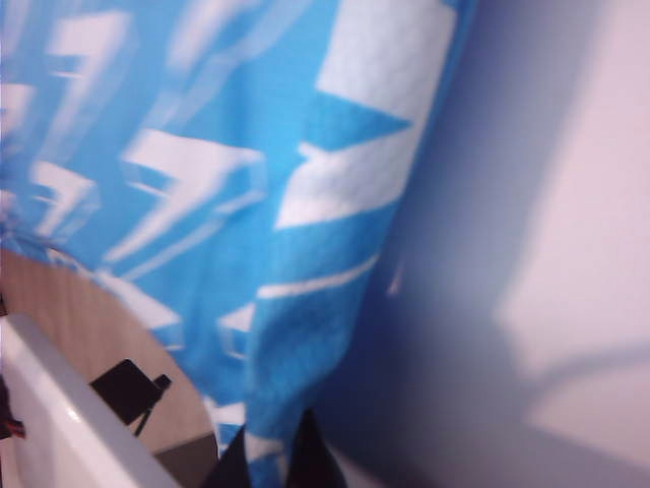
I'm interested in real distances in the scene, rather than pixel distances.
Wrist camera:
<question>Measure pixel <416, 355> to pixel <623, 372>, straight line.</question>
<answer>approx. 43 millimeters</answer>
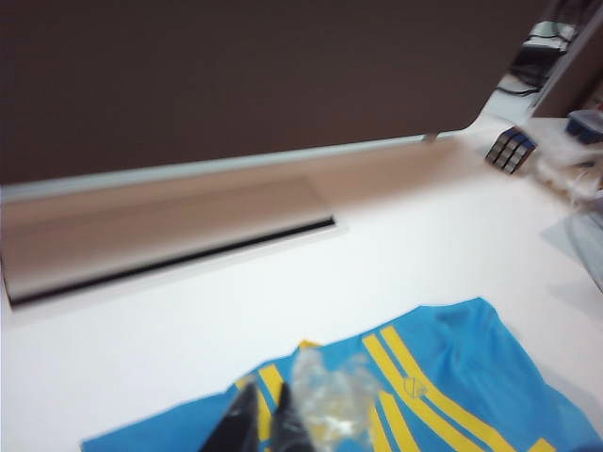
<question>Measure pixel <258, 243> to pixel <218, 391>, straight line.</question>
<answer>approx. 180 millimeters</answer>
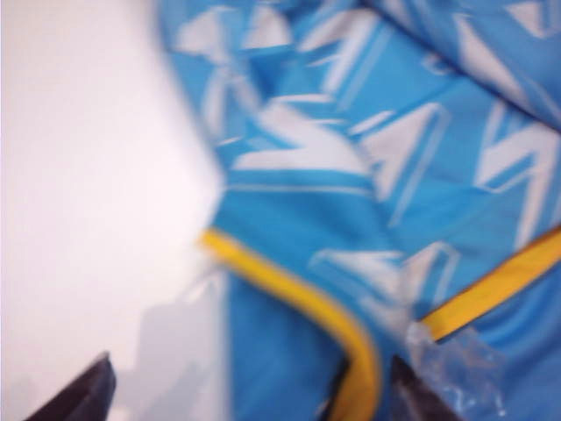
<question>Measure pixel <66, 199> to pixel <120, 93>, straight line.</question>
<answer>approx. 69 millimeters</answer>
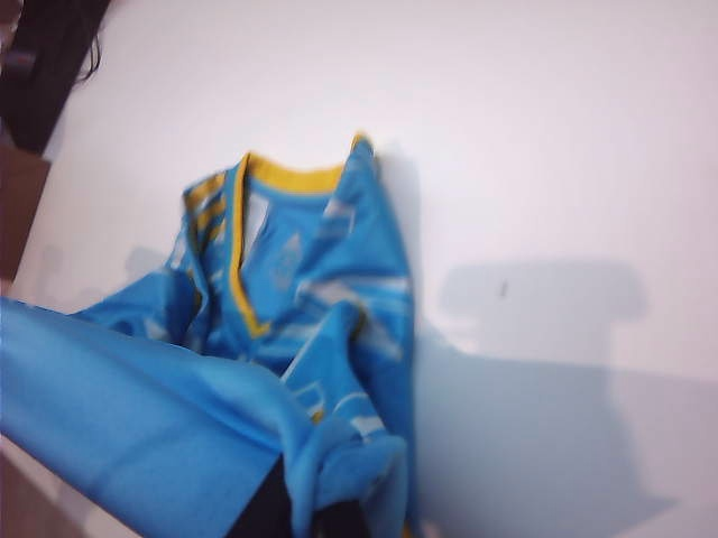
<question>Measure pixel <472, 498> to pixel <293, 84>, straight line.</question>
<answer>approx. 299 millimeters</answer>
